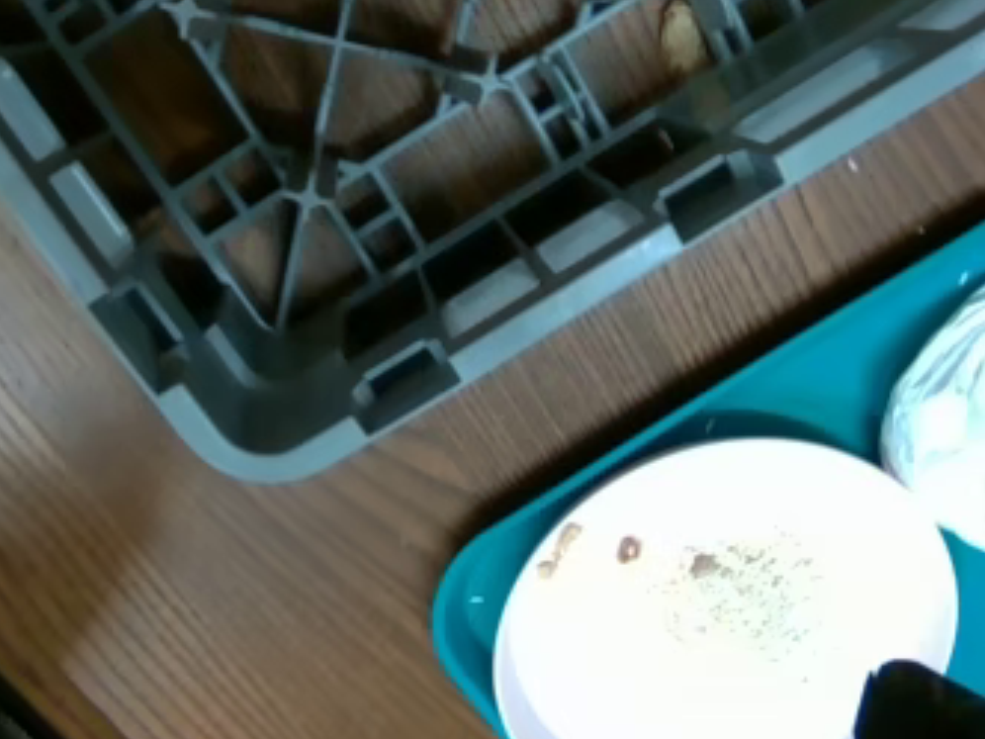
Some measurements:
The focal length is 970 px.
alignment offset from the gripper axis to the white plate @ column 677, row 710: 11.8 cm to the right and 24.2 cm down
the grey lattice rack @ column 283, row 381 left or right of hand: left
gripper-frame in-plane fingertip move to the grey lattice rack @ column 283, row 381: 3.5 cm to the left and 6.5 cm down
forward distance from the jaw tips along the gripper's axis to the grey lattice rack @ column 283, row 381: 19.3 cm
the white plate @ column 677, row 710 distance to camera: 40.8 cm
